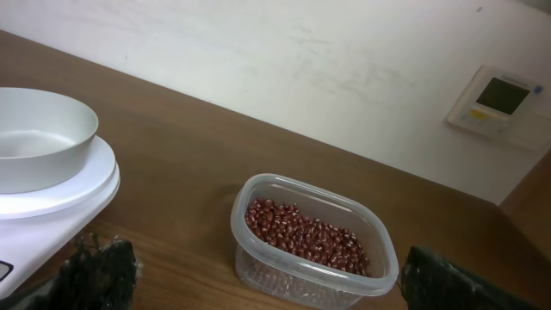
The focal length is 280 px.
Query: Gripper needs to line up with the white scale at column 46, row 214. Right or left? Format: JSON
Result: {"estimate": "left"}
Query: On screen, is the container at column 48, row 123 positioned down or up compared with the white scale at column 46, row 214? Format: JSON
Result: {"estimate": "up"}
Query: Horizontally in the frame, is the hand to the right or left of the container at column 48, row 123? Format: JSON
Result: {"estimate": "right"}
